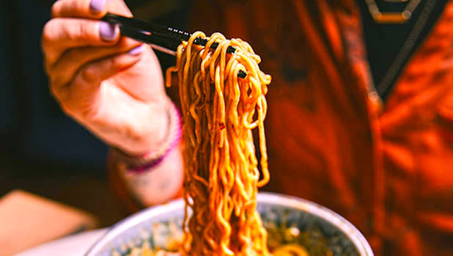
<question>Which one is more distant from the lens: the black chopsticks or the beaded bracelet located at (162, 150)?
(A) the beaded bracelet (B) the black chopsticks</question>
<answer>(A)</answer>
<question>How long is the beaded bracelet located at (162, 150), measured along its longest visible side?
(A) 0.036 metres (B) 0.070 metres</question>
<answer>(B)</answer>
